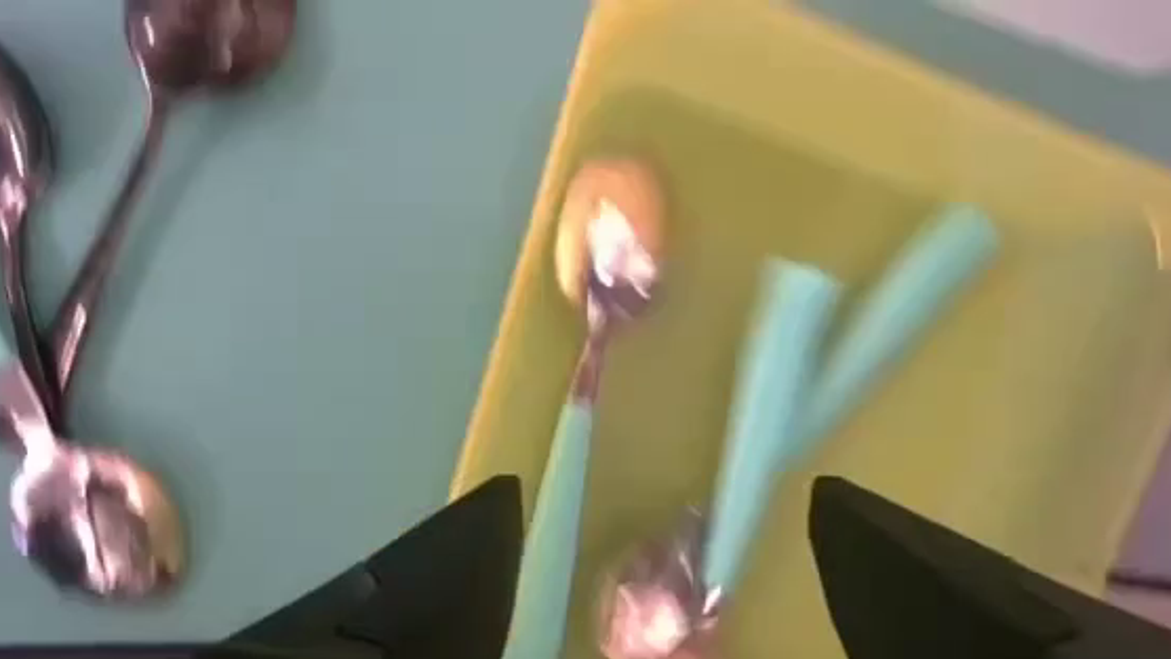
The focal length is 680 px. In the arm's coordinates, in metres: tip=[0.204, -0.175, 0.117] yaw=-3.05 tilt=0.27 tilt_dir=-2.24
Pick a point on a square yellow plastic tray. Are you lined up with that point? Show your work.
Square yellow plastic tray: at (1064, 403)
Going straight down, the gripper lands at: (574, 390)
Error right in the picture ~ 0.156 m
Error up in the picture ~ -0.003 m
Picture right, in the arm's axes = (cos(yaw), sin(yaw)) = (cos(-3.05), sin(-3.05)) = (-0.996, -0.091)
Picture up, in the arm's axes = (-sin(yaw), cos(yaw)) = (0.091, -0.996)
Move = error right * picture right + error up * picture up = 0.156 * (-0.996, -0.091) + (-0.003) * (0.091, -0.996) = (-0.156, -0.011) m
Target = tip + move = (0.204, -0.175) + (-0.156, -0.011) = (0.048, -0.186) m
Distance to move = sqrt((-0.156)**2 + (-0.011)**2) = 0.156 m
Lined up (within 0.02 m)? 0.156 >= 0.02, so no
